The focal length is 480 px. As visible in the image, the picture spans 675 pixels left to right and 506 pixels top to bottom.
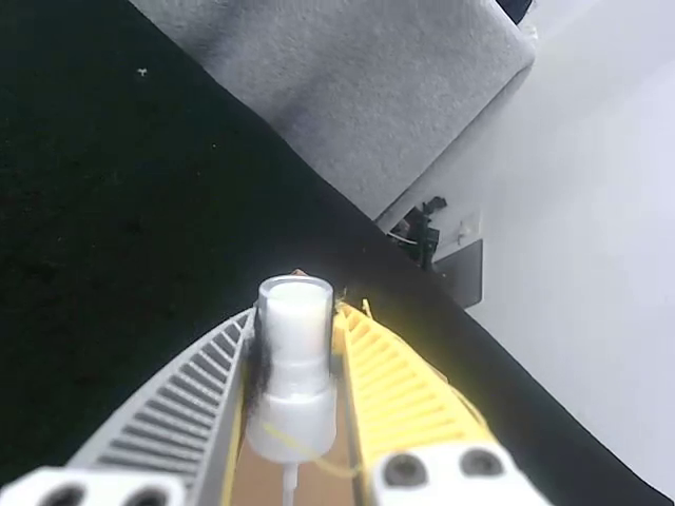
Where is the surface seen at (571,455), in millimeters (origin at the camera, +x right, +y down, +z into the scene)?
(282, 242, 552)

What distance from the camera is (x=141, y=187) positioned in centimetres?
33.7

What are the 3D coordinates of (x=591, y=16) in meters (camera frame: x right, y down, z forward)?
(0.963, -0.832, 1.738)

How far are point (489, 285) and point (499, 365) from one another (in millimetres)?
910

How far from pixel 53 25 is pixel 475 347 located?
0.490m

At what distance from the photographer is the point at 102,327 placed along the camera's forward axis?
10.82 inches

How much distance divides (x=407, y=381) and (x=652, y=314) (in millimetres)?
1028

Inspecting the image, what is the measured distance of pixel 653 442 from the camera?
787 mm

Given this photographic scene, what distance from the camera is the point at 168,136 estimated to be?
37.5 cm

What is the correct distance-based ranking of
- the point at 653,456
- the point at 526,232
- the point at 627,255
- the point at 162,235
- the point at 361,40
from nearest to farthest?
the point at 162,235
the point at 361,40
the point at 653,456
the point at 627,255
the point at 526,232

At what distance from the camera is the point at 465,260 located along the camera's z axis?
1.600 meters

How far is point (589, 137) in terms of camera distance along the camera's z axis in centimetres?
140.3

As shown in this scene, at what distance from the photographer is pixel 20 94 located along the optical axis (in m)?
0.310

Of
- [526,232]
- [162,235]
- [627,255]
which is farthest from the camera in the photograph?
[526,232]

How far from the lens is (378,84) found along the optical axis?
54.2 centimetres

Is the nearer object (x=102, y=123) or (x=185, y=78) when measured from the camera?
(x=102, y=123)

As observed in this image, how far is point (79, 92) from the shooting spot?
1.117 ft

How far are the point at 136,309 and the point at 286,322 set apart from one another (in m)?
0.200

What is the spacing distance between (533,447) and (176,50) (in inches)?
20.82

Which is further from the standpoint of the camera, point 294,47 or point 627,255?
point 627,255

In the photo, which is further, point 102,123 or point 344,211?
point 344,211

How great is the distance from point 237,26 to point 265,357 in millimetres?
459

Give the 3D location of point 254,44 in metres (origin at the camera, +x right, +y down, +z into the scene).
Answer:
(-0.076, -0.214, 0.512)
